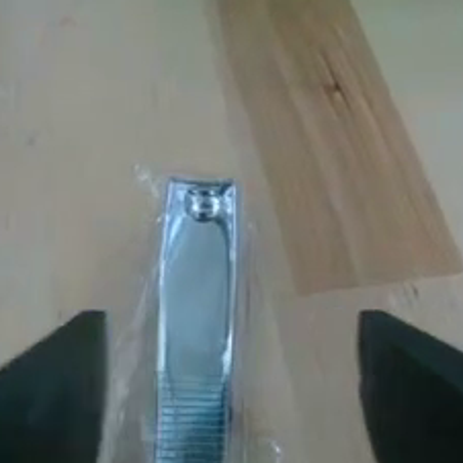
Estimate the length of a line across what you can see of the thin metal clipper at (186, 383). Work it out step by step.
Real size ≈ 1.4 cm
Endpoints: (158, 383), (229, 385)
Size in the image = √((229 - 158)² + (385 - 383)²) = 71 px
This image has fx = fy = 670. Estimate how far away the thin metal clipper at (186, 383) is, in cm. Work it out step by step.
Depth = focal length × real size / size in the image = 670 × 1.4 / 71 = 13.2 cm
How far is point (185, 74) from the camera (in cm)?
18.3
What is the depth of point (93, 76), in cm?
18.4
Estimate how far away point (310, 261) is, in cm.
14.8
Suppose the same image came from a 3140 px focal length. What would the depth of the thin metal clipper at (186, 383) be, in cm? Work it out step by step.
Depth = focal length × real size / size in the image = 3140 × 1.4 / 71 = 61.9 cm
